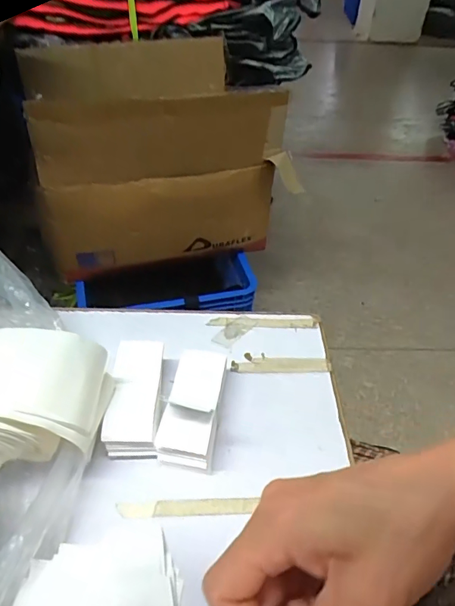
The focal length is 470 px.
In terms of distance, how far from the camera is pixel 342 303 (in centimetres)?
147.8

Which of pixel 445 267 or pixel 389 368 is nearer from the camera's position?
pixel 389 368

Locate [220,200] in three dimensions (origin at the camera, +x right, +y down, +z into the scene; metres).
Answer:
(-0.016, -0.226, 1.024)

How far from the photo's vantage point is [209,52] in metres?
1.112

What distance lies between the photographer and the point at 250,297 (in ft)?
3.537

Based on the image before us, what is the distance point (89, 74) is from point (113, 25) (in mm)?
201

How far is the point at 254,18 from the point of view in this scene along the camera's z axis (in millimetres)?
1203

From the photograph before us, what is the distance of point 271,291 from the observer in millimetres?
1444

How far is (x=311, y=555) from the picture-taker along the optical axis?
18.1 centimetres

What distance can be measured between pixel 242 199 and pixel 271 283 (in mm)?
469

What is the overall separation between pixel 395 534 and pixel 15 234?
4.644 feet

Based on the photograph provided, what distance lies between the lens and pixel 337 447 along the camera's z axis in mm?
305

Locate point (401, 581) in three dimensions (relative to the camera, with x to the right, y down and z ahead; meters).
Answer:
(0.064, 0.102, 0.171)

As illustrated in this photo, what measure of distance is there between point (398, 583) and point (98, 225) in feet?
3.016

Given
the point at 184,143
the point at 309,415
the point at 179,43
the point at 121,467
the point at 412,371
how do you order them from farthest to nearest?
the point at 412,371 → the point at 179,43 → the point at 184,143 → the point at 309,415 → the point at 121,467

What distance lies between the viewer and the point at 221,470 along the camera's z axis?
29.1 cm

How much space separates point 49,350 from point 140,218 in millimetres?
777

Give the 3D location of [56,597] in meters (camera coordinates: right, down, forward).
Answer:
(-0.083, 0.143, 0.226)

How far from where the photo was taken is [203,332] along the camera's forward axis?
1.217 feet

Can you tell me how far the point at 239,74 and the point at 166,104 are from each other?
53.3 cm

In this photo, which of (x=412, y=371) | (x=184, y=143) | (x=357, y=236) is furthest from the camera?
(x=357, y=236)

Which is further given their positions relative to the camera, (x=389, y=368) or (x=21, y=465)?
(x=389, y=368)

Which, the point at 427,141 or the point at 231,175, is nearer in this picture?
the point at 231,175
